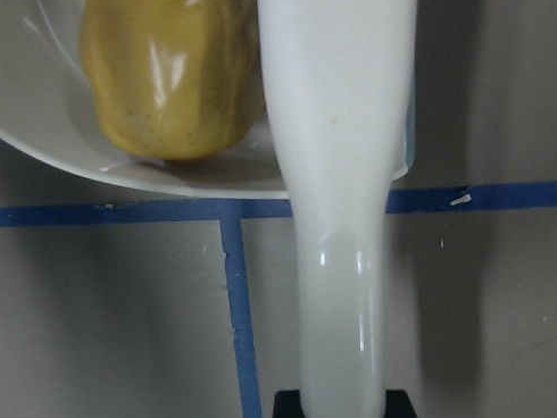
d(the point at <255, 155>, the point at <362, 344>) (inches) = 3.5
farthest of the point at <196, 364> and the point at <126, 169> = point at <196, 364>
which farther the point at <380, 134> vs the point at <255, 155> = point at <255, 155>
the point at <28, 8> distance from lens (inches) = 9.1
